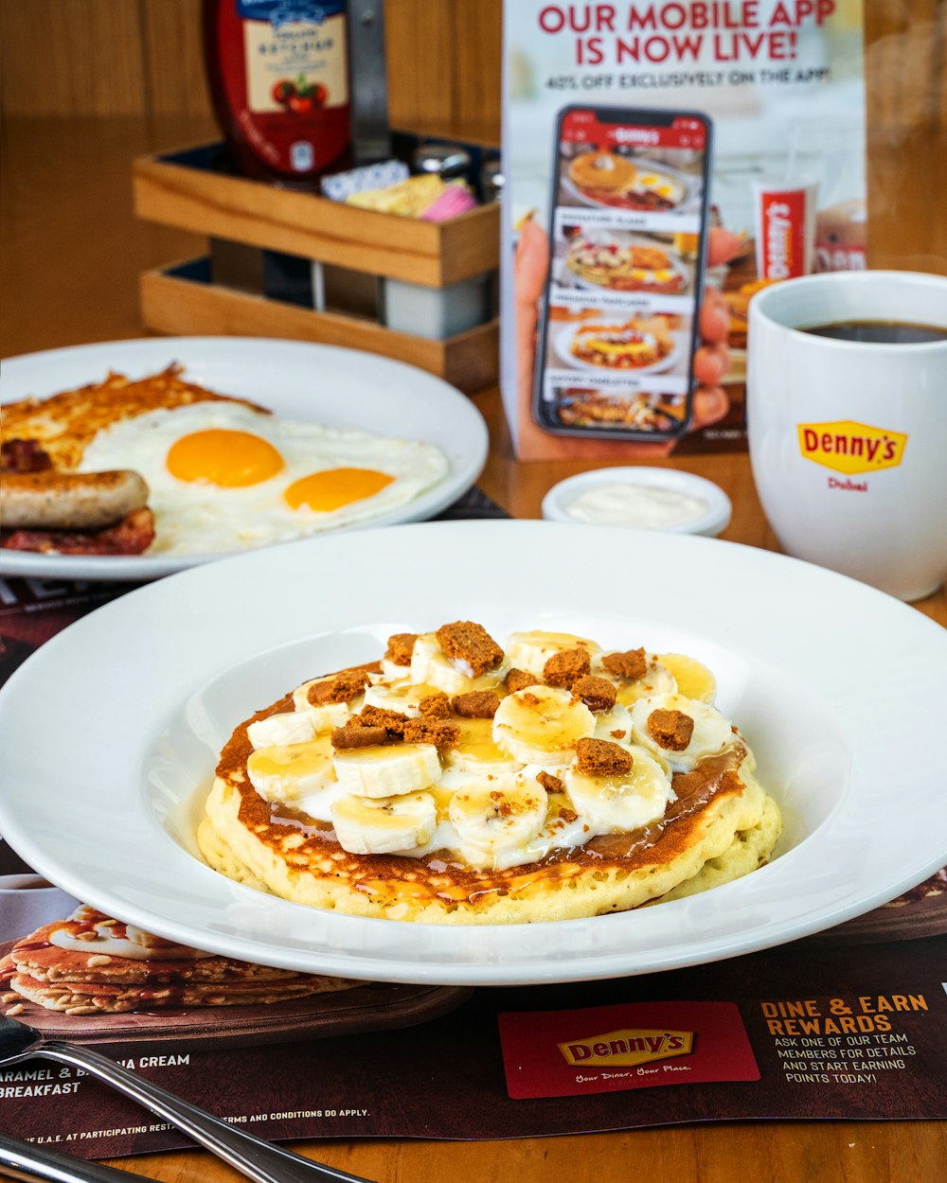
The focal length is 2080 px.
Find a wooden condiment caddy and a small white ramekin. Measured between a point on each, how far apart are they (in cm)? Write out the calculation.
Wooden condiment caddy: pixel (318, 241), depth: about 84.8 cm
Small white ramekin: pixel (647, 479), depth: about 72.6 cm
Gap across the image: about 16.1 cm
Depth gap = 84.8 - 72.6 = 12.2 cm
Total distance = sqrt(gap across the image^2 + depth gap^2) = sqrt(16.1^2 + 12.2^2) = 20.2 cm
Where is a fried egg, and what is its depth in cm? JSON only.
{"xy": [259, 473], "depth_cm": 74.6}
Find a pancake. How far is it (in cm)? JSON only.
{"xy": [515, 774], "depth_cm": 54.6}
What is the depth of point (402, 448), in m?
0.77
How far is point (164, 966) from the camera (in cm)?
53.2
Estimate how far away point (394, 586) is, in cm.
64.5
